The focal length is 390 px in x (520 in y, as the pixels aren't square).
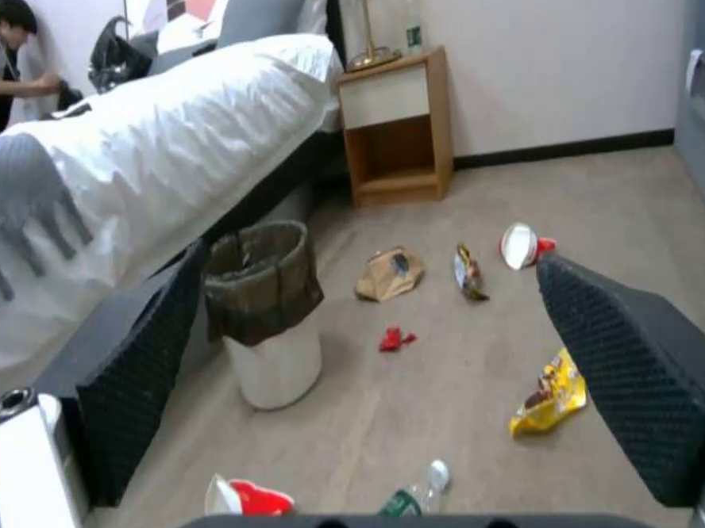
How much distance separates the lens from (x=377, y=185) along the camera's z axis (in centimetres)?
173.4

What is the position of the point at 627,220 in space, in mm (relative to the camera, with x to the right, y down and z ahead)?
(815, -98, 1165)

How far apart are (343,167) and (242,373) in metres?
1.340

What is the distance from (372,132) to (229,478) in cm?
140.2

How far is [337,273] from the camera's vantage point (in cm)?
130.3

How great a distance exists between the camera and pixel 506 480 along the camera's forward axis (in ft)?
2.024

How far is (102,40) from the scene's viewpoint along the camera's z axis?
1748mm

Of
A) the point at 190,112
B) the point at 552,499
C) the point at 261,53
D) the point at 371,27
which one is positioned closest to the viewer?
the point at 552,499

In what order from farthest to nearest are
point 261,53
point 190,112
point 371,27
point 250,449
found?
point 371,27, point 261,53, point 190,112, point 250,449

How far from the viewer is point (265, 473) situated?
0.732m

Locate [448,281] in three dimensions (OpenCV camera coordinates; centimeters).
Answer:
(27.2, 3.9, 111.6)

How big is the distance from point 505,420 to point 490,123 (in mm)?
1263

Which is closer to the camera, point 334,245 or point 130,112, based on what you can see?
point 130,112

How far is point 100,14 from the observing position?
7.695 ft

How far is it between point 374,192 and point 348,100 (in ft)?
1.044

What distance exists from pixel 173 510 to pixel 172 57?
1.588 m

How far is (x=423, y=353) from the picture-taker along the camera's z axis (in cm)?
89.8

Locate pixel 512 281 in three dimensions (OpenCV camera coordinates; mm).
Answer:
(426, 36, 1046)

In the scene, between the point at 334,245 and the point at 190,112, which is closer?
the point at 190,112

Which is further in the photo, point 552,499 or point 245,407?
point 245,407

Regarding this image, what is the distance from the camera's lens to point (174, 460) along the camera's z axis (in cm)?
81.0

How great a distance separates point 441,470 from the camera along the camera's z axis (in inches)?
24.50

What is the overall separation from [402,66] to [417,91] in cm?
9.0
